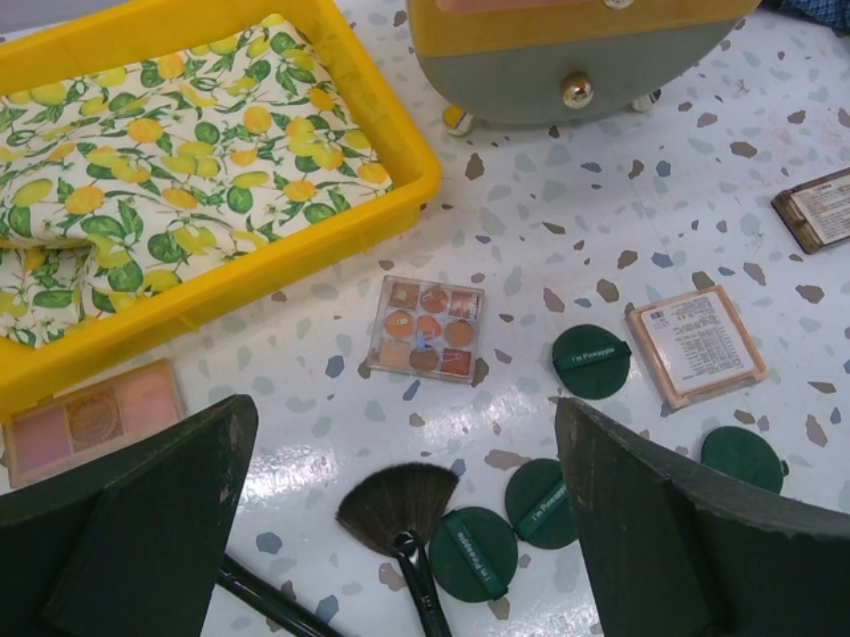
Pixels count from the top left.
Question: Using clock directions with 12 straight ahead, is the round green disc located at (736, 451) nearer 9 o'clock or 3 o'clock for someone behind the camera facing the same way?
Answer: 3 o'clock

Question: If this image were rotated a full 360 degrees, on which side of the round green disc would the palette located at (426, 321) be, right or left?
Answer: Left

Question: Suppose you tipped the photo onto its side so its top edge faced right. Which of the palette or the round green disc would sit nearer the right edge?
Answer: The palette

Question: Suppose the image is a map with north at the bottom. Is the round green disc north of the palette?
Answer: Yes

